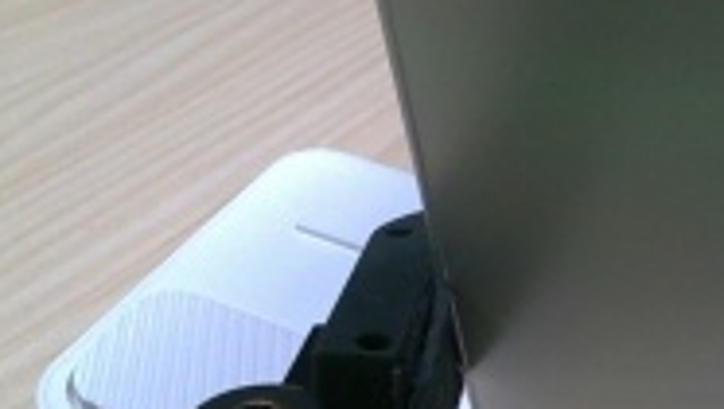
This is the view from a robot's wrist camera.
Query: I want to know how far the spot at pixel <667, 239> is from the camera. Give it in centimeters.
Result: 6.4
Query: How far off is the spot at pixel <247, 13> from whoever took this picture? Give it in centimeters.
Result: 37.2
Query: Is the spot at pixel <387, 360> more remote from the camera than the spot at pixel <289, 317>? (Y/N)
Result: N
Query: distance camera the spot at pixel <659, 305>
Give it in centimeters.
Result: 7.1
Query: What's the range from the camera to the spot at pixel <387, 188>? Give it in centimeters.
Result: 25.6
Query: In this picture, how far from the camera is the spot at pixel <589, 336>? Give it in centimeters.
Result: 8.1
